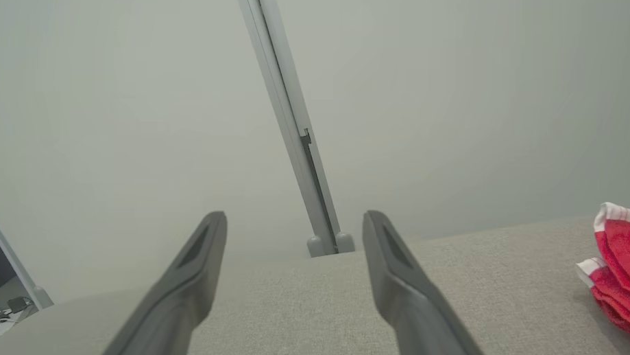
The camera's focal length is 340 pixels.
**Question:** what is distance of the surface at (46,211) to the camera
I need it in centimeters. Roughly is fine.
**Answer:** approx. 93 cm

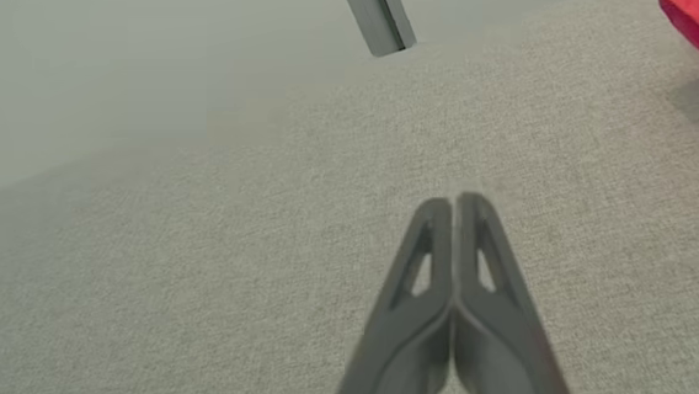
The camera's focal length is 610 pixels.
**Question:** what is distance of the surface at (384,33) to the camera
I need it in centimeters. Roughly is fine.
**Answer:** approx. 82 cm

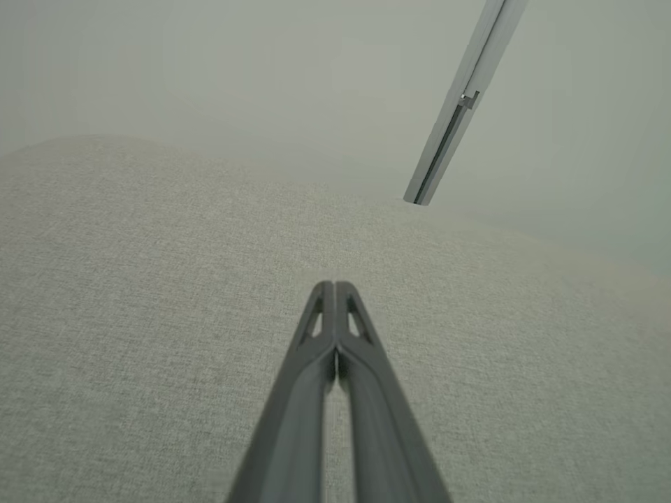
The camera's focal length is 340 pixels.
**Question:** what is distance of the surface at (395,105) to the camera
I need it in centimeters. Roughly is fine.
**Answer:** approx. 72 cm

